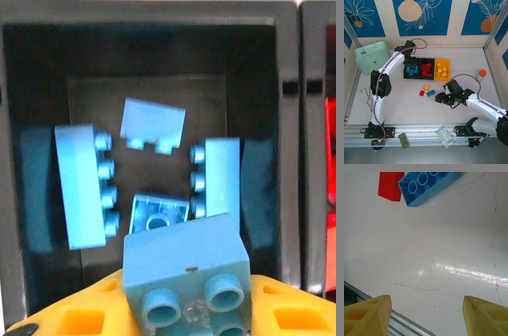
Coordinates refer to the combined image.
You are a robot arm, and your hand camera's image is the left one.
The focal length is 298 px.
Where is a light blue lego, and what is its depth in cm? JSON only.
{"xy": [186, 283], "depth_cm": 7.5}
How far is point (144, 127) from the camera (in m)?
0.156
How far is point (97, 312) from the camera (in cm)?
7.1
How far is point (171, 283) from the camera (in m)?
0.074
